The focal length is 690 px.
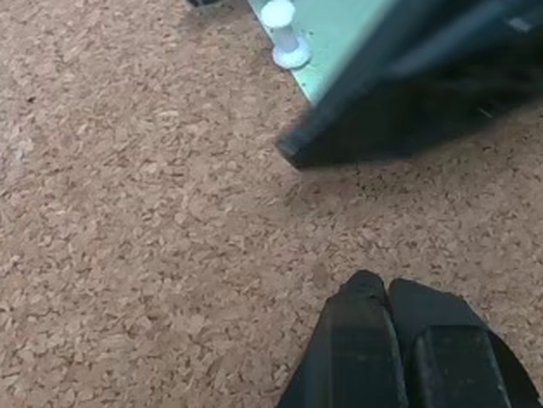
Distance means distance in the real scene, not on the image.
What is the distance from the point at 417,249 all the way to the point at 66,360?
5.8 cm

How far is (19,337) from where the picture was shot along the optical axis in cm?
10.6

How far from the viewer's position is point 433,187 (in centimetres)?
12.0

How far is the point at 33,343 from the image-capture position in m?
0.105

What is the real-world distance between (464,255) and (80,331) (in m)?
0.062

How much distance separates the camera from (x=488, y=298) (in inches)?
4.18

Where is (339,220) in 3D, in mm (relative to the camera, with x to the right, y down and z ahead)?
(12, 3, 116)

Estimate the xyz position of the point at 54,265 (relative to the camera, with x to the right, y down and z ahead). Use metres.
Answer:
(-0.035, 0.010, 0.113)

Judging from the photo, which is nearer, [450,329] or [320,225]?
[450,329]

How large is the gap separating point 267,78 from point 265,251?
0.040 m

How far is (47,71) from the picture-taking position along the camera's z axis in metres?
0.141

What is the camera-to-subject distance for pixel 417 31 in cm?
8.9

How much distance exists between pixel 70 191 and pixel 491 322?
0.075 meters

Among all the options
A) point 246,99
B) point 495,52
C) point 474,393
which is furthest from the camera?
point 246,99

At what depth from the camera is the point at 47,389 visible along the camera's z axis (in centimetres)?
10.1

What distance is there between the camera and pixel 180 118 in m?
0.132

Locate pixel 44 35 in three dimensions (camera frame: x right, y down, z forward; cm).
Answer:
(-4.7, -3.5, 14.7)

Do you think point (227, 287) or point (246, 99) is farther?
point (246, 99)

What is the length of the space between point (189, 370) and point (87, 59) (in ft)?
0.235

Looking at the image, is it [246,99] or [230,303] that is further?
[246,99]

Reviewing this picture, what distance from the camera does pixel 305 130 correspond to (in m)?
0.103

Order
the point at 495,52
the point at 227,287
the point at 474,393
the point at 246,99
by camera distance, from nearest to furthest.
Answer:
the point at 474,393 < the point at 495,52 < the point at 227,287 < the point at 246,99
